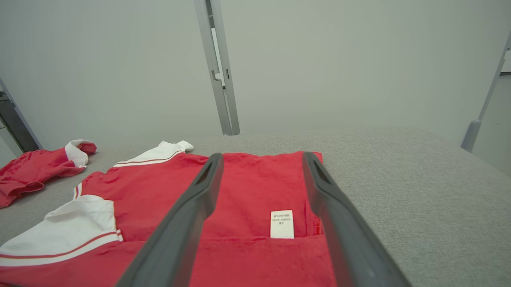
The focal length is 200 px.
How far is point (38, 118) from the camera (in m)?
0.888
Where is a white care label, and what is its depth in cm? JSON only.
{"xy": [281, 223], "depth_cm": 22.4}
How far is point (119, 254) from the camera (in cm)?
22.3
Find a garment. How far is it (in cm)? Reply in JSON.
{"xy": [41, 164], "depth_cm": 40.1}
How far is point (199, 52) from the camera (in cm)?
70.8
